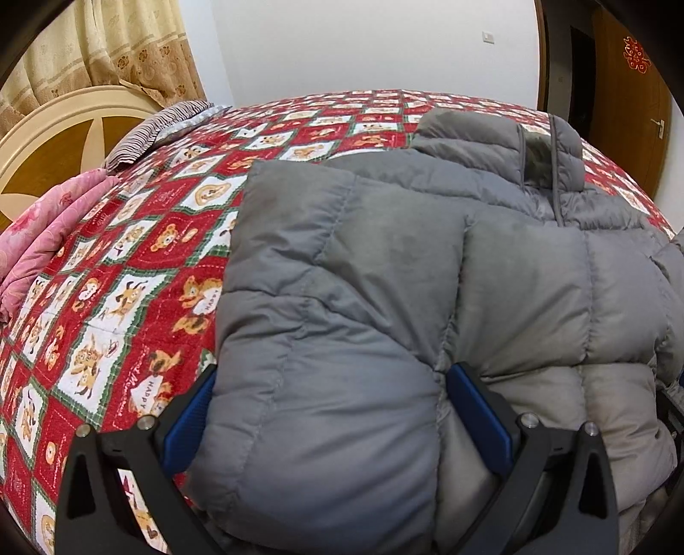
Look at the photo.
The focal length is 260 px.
[request] Looking at this photo, is the surface at <230, 270> farther from the camera than the red patchwork quilt at <141, 239>?
1. No
2. Yes
[reply] 1.
[request] Looking at this photo, is the surface at <335, 269> farther from the camera than the surface at <180, 122>?
1. No
2. Yes
[reply] 1.
[request] Looking at this photo, is the surface at <447, 217> farther from the camera than the surface at <464, 450>?
1. No
2. Yes
[reply] 2.
[request] Looking at this photo, is the surface at <426, 351> farther from the camera than the surface at <258, 429>?
1. No
2. Yes
[reply] 2.
